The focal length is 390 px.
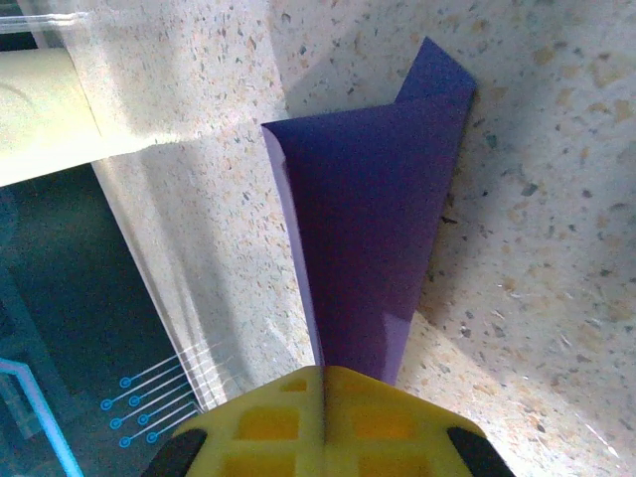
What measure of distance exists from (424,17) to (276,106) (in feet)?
0.214

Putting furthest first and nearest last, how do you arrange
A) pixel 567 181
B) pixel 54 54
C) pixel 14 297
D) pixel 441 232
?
pixel 14 297 → pixel 54 54 → pixel 441 232 → pixel 567 181

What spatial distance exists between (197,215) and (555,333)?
21.9 cm

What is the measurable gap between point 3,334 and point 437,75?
0.750 m

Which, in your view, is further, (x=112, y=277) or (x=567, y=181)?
(x=112, y=277)

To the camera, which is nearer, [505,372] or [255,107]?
[505,372]

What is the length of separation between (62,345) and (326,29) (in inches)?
28.14

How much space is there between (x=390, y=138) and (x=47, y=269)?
0.727 metres

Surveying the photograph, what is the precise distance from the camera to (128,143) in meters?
0.338

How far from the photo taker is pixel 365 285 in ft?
0.306

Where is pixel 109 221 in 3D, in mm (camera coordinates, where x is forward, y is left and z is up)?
(685, 372, 38)

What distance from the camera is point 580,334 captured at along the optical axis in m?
0.076

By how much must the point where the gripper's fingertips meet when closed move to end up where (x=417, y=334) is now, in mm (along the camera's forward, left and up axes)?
(24, -28, 7)

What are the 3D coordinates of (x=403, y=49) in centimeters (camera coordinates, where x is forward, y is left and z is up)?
(8.4, -1.8, 4.2)

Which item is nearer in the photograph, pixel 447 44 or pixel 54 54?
pixel 447 44

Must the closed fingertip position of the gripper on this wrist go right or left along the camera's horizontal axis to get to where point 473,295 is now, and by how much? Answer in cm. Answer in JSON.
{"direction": "right", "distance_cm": 3.6}

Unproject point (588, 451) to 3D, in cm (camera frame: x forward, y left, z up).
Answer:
(8.4, -5.9, -4.6)

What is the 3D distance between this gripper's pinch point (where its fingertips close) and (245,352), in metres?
0.203

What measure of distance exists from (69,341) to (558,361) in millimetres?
736

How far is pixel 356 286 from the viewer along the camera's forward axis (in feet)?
0.302

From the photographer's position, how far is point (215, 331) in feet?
1.117

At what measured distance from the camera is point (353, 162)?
0.246 ft

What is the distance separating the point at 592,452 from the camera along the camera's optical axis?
8.4cm

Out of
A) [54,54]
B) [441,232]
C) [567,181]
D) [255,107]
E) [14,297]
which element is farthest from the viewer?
[14,297]

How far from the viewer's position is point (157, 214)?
354 millimetres

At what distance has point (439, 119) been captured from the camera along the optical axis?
7.5 cm

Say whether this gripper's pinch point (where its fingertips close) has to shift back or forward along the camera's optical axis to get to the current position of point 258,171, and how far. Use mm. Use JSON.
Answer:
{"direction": "forward", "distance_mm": 67}
